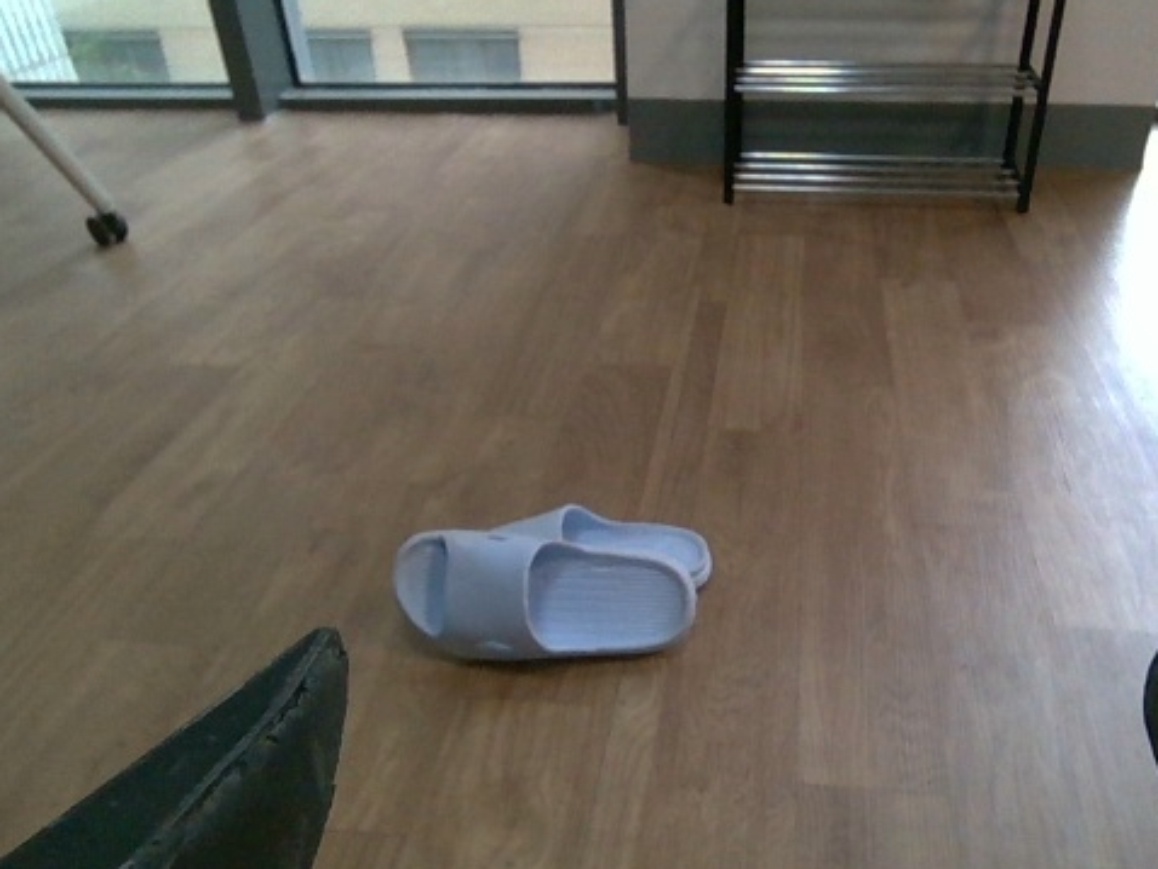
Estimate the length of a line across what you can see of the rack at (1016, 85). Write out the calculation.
Real size ≈ 57.6 cm
Edges: (727, 23), (1059, 33)
Size in the image = sqrt((1059 - 727)^2 + (33 - 23)^2) = 332 px
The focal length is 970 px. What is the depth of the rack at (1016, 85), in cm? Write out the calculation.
Distance = focal length * real size / size in the image = 970 * 57.6 / 332 = 168.3 cm
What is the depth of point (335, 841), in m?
0.64
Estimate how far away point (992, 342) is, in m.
1.22
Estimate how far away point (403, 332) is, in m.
1.26
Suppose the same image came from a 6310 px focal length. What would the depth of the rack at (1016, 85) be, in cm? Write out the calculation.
Distance = focal length * real size / size in the image = 6310 * 57.6 / 332 = 1094.7 cm
